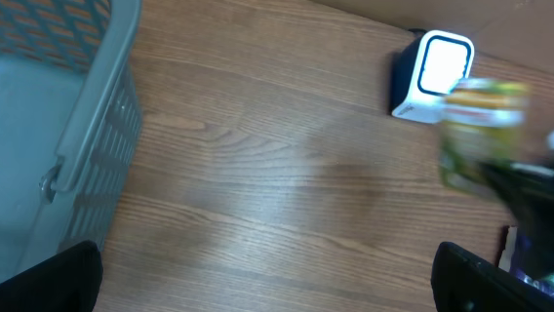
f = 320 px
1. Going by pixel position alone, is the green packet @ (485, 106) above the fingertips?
yes
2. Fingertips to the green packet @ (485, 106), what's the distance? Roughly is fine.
11 in
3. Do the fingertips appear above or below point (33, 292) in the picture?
above
